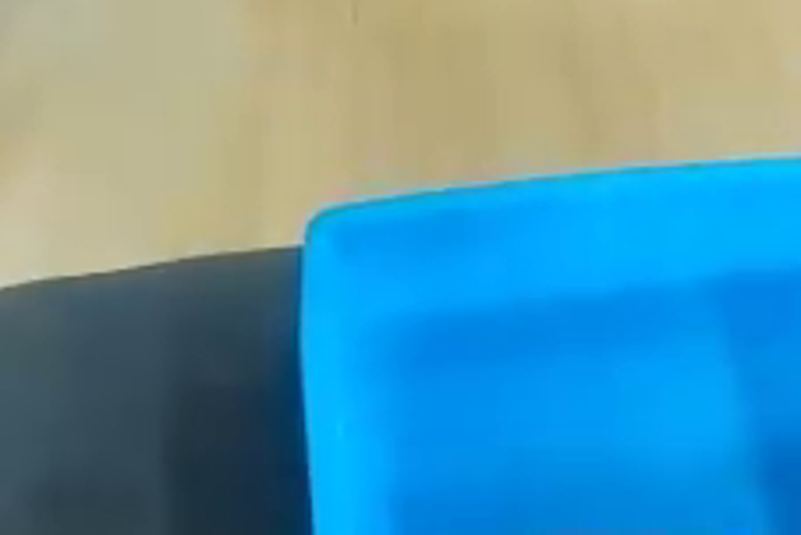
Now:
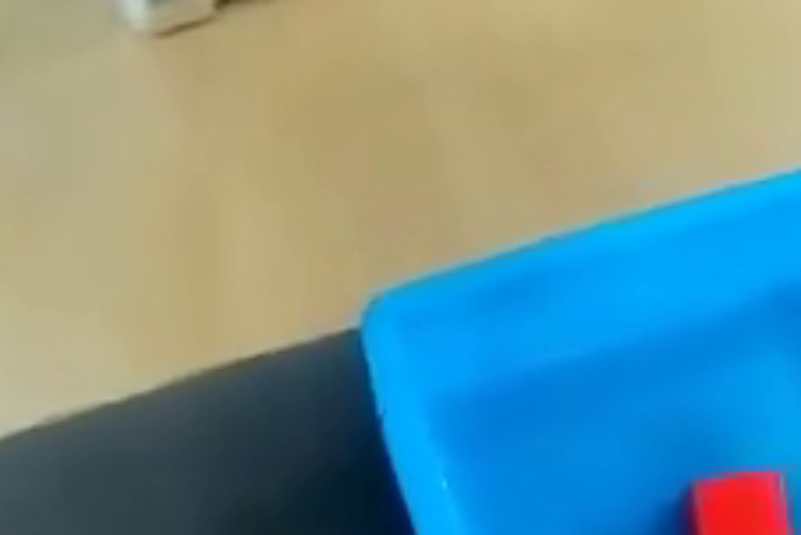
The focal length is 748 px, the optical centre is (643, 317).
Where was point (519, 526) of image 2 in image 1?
[428, 450]
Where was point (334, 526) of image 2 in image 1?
[268, 419]
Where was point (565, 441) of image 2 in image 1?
[488, 381]
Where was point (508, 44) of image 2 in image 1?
[578, 12]
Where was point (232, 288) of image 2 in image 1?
[267, 202]
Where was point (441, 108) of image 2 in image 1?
[500, 63]
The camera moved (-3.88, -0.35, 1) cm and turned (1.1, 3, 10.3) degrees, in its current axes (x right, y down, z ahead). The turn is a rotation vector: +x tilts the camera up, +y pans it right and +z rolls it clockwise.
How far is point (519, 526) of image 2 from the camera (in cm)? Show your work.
In image 1: (428, 450)
Lens distortion: too large to triangulate
Depth by eye ~ 24.5 cm
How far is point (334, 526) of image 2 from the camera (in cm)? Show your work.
In image 1: (268, 419)
Lens distortion: too large to triangulate
Depth by eye ~ 24.4 cm
